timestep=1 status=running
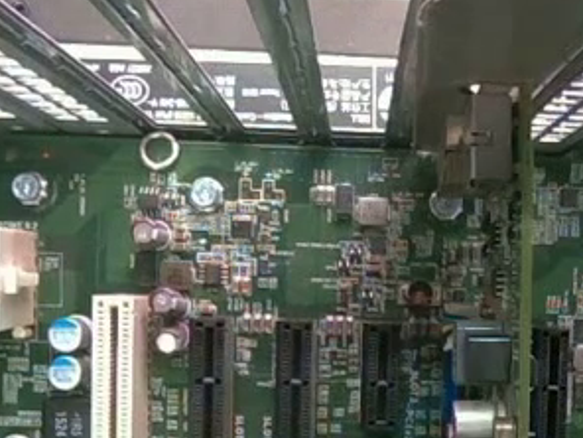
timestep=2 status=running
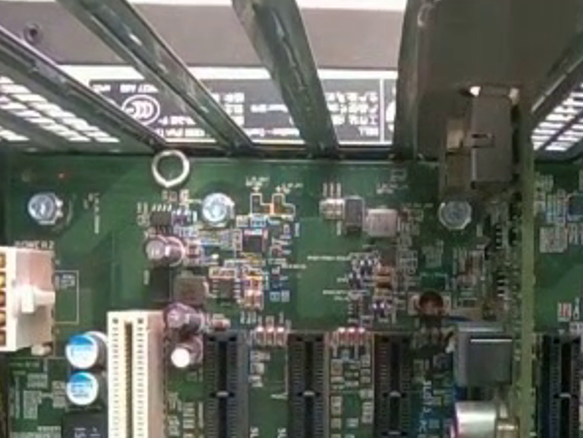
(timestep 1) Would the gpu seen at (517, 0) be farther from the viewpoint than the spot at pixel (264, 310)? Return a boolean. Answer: False
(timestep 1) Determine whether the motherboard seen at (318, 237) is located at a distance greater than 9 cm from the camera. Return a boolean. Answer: True
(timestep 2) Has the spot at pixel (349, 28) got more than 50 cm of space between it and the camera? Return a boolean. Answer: False
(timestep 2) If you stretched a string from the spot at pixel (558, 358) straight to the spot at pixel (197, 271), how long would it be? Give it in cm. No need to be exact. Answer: 9 cm.
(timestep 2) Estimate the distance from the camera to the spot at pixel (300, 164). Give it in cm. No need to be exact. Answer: 20 cm.
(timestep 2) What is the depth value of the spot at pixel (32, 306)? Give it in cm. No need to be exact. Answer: 18 cm.
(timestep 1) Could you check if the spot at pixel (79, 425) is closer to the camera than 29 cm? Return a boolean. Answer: True
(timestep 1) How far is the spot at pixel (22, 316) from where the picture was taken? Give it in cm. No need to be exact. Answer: 19 cm.
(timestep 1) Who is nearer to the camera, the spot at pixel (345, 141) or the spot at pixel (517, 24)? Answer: The spot at pixel (517, 24).
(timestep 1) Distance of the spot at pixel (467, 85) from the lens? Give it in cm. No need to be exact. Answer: 12 cm.
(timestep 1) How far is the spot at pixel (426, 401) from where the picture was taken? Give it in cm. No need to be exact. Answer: 19 cm.
